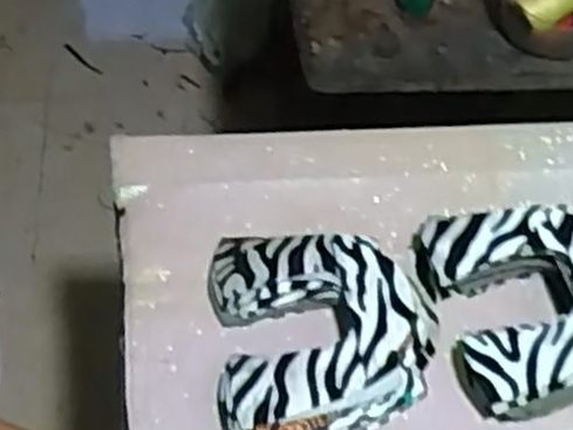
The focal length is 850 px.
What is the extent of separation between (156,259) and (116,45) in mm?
1378

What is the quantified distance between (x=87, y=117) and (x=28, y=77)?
18.4cm

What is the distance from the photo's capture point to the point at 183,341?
0.645 metres

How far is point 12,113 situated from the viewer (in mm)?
1731

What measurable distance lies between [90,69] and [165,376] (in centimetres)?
134.5

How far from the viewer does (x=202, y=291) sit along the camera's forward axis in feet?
2.213

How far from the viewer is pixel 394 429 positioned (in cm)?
63.1

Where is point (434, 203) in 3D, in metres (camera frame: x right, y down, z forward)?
(0.127, -0.011, 0.748)

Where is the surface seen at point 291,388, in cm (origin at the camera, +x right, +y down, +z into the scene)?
(0.2, 11.9, 60.3)

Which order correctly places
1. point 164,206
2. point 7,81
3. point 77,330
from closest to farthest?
point 164,206, point 77,330, point 7,81

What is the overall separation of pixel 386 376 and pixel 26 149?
1248mm

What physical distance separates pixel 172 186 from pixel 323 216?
131 mm

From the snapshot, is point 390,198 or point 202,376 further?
point 390,198

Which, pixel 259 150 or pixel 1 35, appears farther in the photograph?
pixel 1 35

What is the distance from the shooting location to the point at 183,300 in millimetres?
666

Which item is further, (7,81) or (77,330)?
(7,81)

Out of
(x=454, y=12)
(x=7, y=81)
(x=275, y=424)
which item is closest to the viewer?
(x=275, y=424)

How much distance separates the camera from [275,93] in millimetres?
1715

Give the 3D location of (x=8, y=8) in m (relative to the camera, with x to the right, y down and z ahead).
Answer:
(-0.657, -0.487, 1.956)

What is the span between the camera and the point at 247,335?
0.659 meters

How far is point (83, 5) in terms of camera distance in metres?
2.077

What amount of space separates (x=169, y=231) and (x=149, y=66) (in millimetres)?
1272

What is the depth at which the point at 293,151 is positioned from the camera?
2.509 ft
